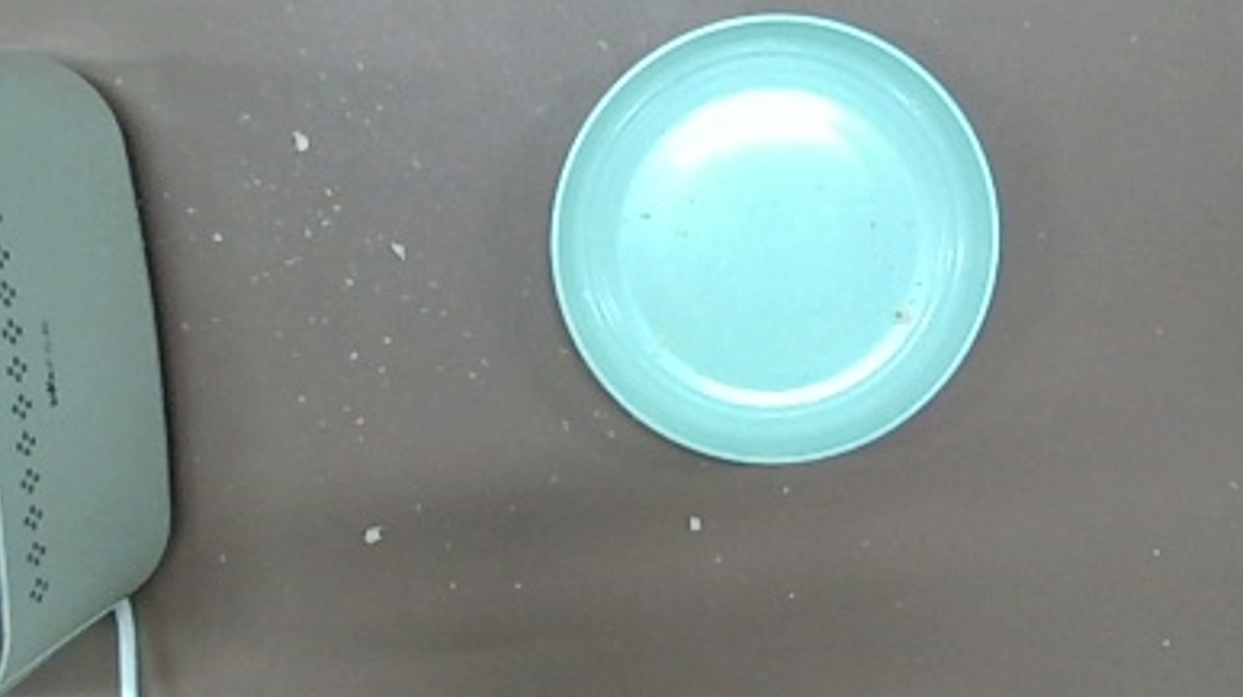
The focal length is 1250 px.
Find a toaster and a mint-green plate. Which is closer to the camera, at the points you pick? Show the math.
Toaster: pixel (62, 361), depth ≈ 46.4 cm
Mint-green plate: pixel (772, 236), depth ≈ 56.9 cm
Depths: 46.4 < 56.9
Closer to the camera: toaster
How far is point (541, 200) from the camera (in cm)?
57.0
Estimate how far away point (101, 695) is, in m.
0.592
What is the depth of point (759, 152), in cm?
56.4
